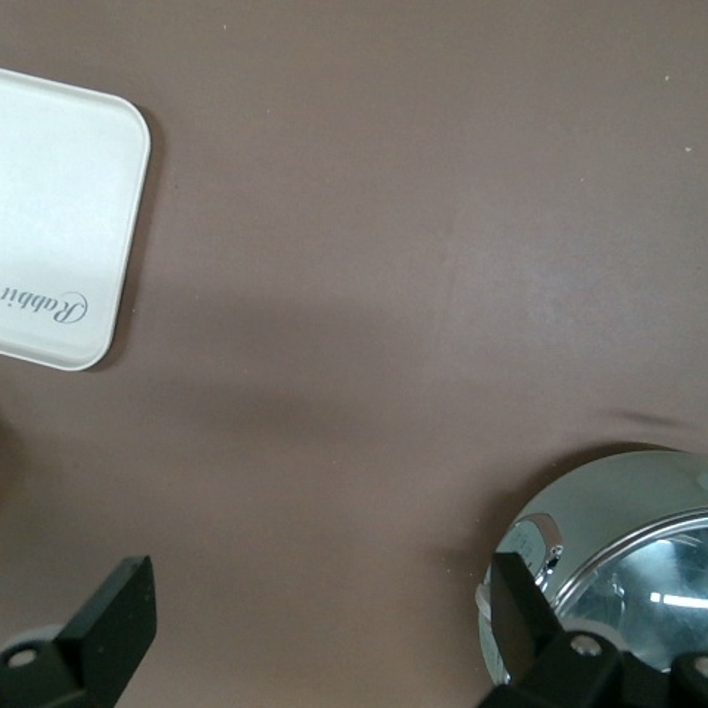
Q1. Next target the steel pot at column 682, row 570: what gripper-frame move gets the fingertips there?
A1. right by 24.4cm, down by 12.2cm, forward by 22.9cm

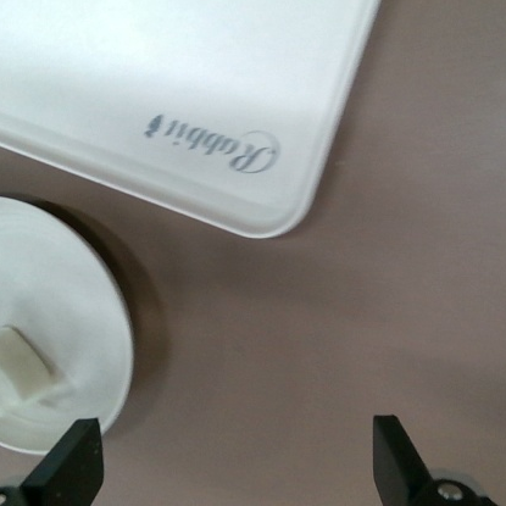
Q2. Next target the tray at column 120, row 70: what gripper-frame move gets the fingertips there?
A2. left by 8.3cm, up by 16.1cm, forward by 15.7cm

